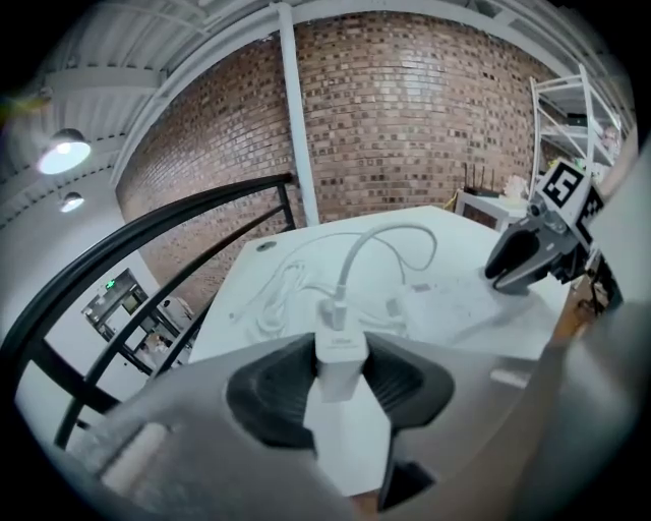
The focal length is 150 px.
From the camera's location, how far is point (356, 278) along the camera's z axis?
0.273 metres

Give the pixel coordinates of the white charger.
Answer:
(340, 355)

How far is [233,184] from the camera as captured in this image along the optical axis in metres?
0.590

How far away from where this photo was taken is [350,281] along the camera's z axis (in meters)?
0.268

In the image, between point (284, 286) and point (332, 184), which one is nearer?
point (284, 286)

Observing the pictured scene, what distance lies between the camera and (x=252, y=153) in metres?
1.063

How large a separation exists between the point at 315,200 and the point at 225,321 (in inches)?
41.36

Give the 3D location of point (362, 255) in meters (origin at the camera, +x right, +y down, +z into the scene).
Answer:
(0.070, -0.006, 0.332)

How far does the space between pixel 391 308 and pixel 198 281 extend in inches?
124.01

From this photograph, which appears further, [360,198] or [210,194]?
[360,198]

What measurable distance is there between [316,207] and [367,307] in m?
1.050

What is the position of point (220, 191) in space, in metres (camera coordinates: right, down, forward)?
(-0.453, -0.274, 0.518)

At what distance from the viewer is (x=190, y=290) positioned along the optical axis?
2.445 meters

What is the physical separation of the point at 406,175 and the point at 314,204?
72.7cm

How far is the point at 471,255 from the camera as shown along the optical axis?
27.1 centimetres

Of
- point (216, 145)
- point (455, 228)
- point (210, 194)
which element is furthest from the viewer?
point (216, 145)

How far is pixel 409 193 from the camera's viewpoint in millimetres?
1062

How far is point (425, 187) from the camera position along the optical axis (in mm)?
1009
